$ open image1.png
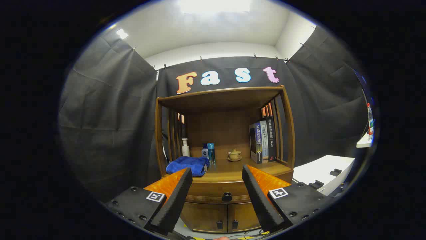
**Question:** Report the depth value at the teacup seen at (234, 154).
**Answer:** 63.2 cm.

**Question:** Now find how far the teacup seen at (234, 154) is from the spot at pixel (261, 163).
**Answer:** About 17.7 cm.

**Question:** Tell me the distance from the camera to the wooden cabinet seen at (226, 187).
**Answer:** Around 35.7 cm.

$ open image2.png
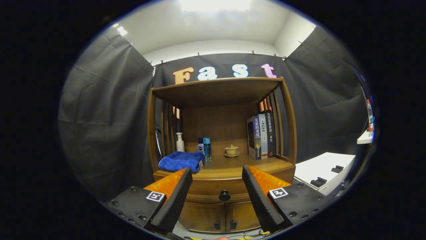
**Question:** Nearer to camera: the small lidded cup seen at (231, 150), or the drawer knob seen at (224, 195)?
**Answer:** The drawer knob is nearer.

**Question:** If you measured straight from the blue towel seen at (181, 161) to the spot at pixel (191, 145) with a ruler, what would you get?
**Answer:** Around 32.5 cm, point to point.

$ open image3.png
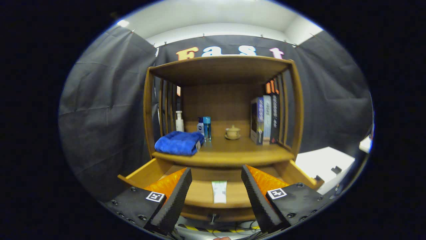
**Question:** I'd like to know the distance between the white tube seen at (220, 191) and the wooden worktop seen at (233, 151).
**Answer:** It's about 18.7 cm.

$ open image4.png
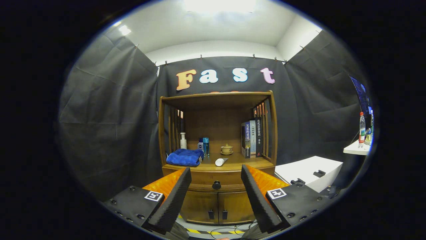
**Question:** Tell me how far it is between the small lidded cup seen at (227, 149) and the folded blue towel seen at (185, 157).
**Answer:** Roughly 31.4 cm in a straight line.

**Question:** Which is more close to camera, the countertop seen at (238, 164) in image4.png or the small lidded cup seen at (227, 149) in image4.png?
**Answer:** Looks like the countertop.

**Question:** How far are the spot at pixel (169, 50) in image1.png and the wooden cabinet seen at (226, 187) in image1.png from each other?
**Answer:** Roughly 255.6 cm.

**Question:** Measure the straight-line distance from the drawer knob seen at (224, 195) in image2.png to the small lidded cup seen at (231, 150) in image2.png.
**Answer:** roughly 34.1 cm

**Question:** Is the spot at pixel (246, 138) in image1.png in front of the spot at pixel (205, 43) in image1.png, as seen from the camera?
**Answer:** yes

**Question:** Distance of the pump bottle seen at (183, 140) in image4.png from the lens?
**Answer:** Depth: 73.0 cm.

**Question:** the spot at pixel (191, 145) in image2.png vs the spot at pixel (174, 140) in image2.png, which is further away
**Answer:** That's the spot at pixel (191, 145) in image2.png.

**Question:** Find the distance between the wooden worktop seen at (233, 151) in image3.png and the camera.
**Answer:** Around 41.9 cm.

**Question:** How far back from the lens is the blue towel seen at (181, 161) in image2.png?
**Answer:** Estimated at 40.2 cm.

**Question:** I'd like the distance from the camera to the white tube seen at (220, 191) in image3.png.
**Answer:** Maybe 31.0 cm.

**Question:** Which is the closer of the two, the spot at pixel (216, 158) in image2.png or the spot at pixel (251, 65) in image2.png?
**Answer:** the spot at pixel (216, 158) in image2.png

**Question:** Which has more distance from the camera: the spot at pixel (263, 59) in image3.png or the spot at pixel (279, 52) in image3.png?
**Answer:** The spot at pixel (279, 52) in image3.png is the more distant one.

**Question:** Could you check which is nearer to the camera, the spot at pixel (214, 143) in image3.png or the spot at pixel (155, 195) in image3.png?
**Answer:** That would be the spot at pixel (155, 195) in image3.png.

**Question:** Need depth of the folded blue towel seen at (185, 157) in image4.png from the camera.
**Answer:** About 52.0 cm.

